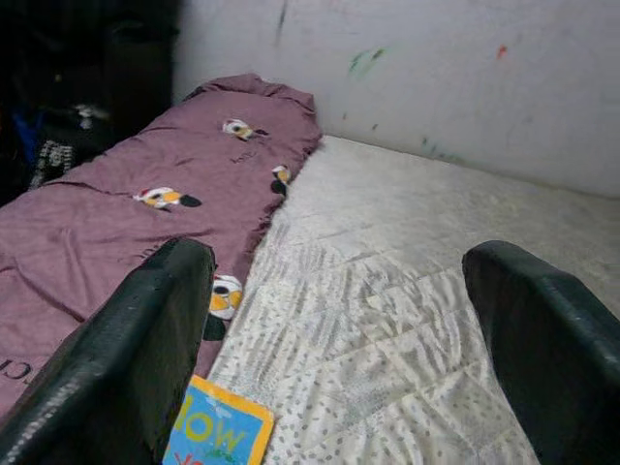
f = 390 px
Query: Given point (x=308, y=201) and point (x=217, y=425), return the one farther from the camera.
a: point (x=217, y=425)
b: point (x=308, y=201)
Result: b
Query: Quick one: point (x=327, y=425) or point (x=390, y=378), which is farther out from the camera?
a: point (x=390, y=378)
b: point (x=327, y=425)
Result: a
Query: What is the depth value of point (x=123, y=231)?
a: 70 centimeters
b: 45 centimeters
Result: a
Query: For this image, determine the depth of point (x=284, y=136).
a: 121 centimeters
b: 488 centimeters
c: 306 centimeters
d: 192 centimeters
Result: a
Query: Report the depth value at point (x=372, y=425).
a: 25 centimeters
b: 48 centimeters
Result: b
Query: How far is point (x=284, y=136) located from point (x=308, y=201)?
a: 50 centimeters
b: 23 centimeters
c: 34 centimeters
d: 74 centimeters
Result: c
